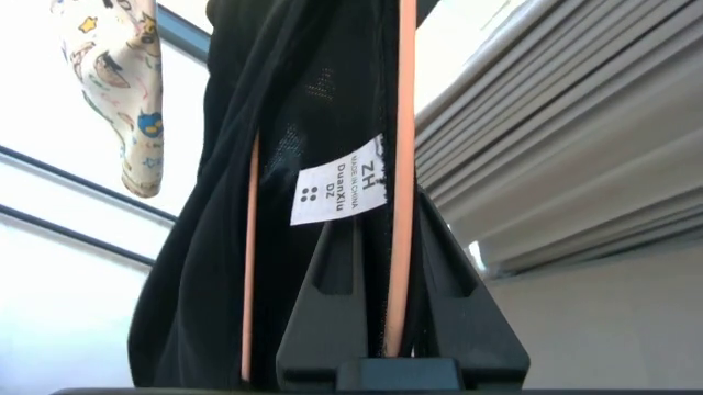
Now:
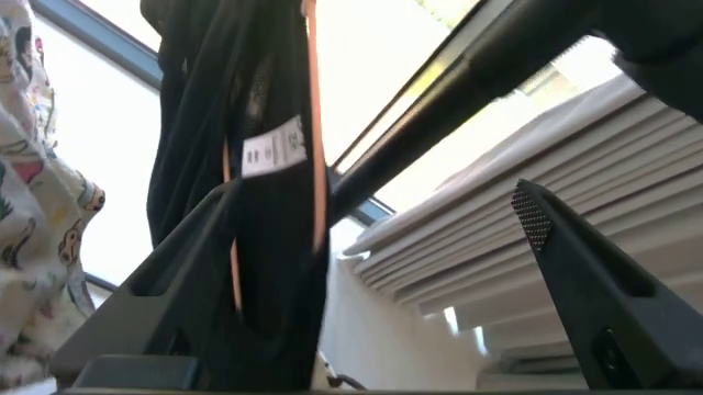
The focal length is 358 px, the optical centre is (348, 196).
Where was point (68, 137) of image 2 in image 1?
[65, 94]
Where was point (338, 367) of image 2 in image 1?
hidden
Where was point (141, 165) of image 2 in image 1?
hidden
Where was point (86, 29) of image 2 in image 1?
out of view
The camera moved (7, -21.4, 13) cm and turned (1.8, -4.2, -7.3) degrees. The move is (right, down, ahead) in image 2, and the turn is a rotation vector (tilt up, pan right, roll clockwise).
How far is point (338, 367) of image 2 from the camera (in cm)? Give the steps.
Match in image 1: hidden, so can't triangulate
Estimated depth ≈ 115.3 cm
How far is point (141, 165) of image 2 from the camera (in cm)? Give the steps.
Match in image 1: hidden, so can't triangulate
Estimated depth ≈ 110.1 cm
